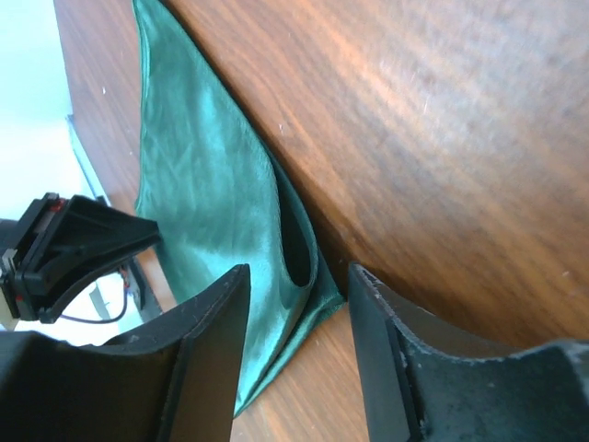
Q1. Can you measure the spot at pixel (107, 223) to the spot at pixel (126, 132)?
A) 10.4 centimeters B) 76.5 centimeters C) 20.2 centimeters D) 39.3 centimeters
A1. A)

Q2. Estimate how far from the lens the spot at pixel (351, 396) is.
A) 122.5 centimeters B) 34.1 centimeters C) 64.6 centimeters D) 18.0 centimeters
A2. D)

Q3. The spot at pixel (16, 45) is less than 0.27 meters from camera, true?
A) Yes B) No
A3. B)

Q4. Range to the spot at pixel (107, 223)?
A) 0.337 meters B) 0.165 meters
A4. A)

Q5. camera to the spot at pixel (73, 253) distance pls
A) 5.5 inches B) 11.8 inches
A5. B)

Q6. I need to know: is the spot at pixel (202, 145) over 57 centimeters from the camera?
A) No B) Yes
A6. A)

